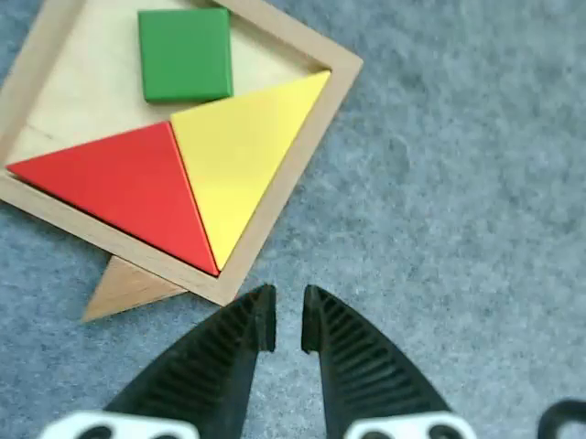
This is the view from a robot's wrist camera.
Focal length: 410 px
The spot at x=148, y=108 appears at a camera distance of 0.17 metres.
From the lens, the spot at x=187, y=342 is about 0.10 metres away.
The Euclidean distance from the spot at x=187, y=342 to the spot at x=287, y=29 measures 0.13 metres.
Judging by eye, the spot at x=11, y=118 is 0.17 metres from the camera.
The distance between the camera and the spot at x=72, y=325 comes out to 0.18 metres.
